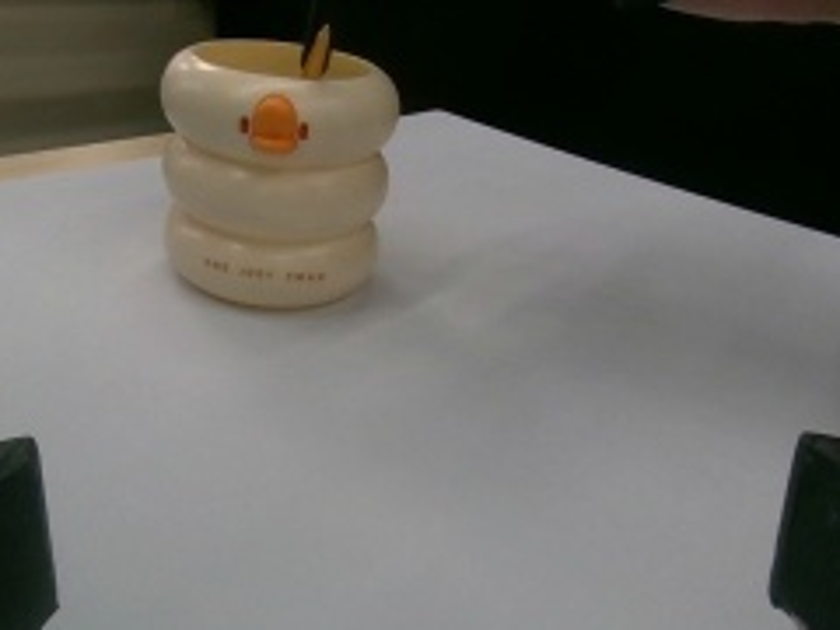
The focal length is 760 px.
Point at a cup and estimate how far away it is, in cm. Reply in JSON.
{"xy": [271, 159], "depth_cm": 30.1}
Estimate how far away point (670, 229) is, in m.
0.499
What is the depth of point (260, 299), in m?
0.337
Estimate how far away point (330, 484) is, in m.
0.251
